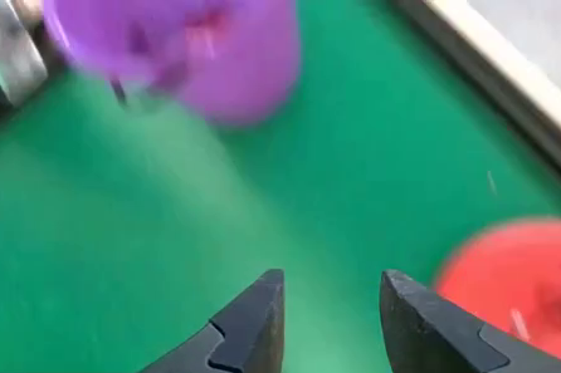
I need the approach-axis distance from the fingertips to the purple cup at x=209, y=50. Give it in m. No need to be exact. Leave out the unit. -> 0.14
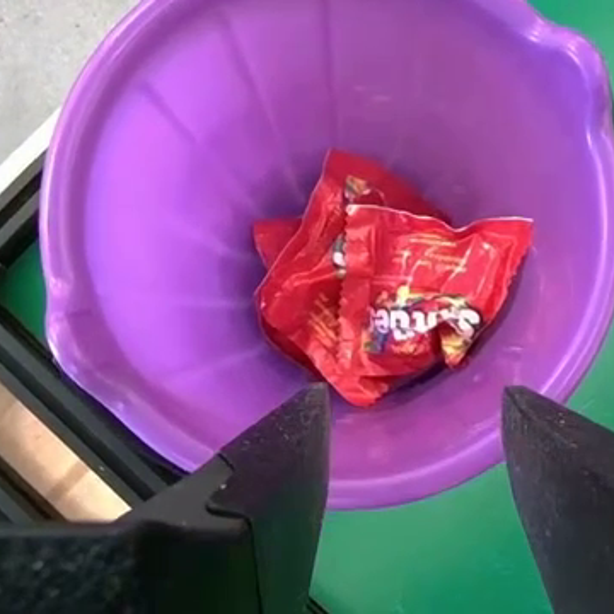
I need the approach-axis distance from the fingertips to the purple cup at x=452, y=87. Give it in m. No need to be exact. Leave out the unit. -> 0.12
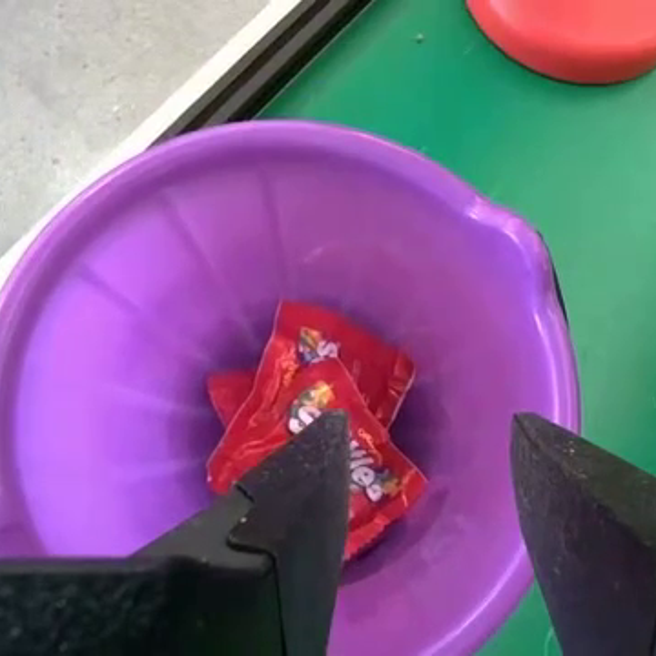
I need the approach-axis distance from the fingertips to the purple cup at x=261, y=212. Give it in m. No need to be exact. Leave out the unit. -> 0.11
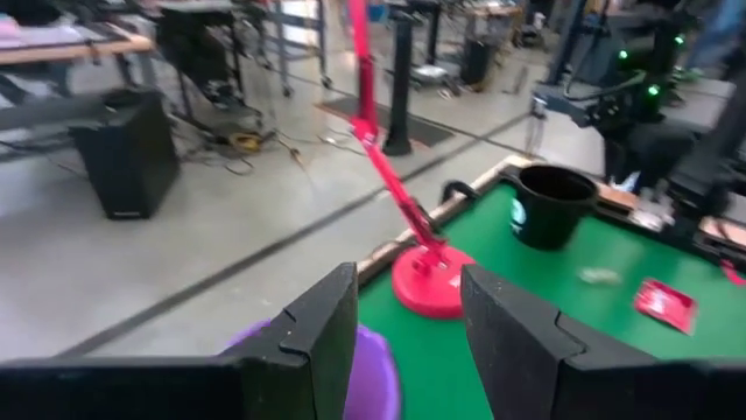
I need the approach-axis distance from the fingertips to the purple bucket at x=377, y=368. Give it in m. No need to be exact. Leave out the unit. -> 0.18
